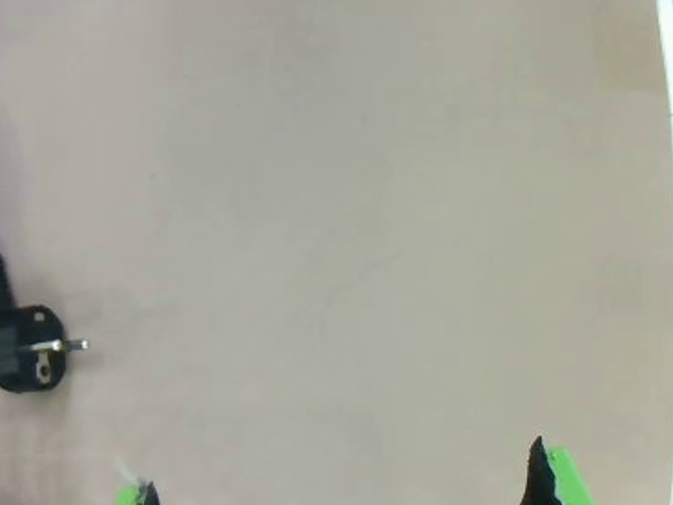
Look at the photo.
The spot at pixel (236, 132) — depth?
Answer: approximately 294 millimetres
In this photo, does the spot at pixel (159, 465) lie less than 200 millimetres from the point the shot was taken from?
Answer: no
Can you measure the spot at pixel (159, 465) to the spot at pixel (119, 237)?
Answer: approximately 106 millimetres
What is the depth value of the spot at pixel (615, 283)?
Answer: approximately 302 millimetres
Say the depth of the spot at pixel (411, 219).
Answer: approximately 297 millimetres
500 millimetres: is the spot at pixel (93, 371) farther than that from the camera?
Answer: no
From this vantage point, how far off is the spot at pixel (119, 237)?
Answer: approximately 290 millimetres
